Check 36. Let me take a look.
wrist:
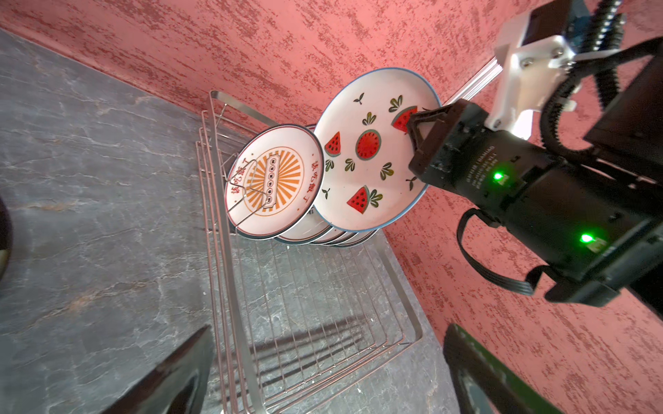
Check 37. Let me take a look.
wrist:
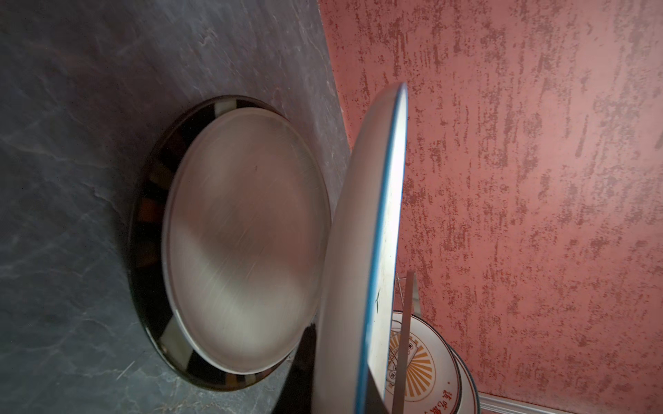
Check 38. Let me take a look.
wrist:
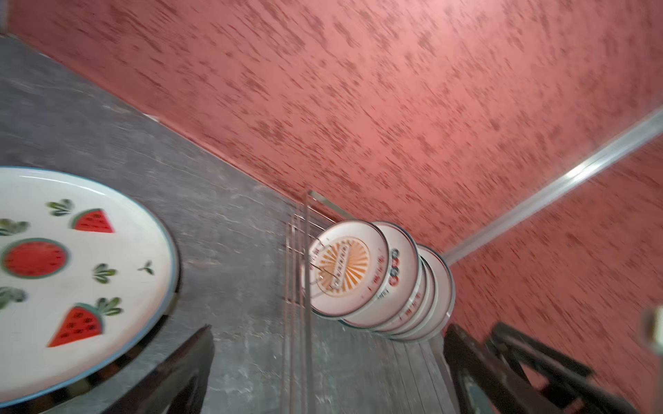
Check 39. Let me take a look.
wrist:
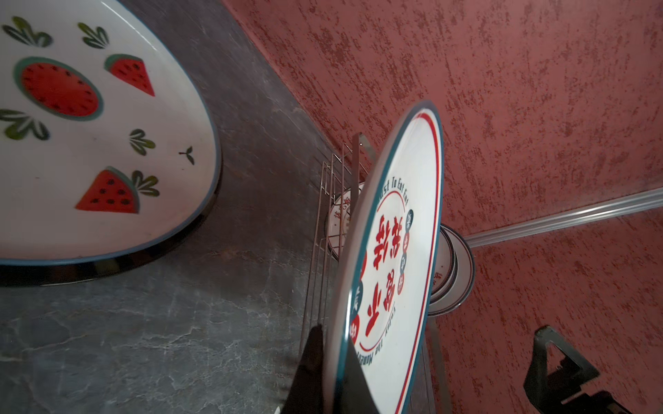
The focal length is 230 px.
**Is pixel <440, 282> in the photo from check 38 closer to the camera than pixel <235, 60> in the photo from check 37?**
No.

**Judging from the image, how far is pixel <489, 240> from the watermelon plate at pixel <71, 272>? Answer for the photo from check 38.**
1012 millimeters.

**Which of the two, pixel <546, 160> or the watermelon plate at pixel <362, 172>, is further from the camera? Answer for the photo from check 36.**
The watermelon plate at pixel <362, 172>.

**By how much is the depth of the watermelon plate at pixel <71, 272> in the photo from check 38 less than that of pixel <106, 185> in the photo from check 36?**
58 millimeters.

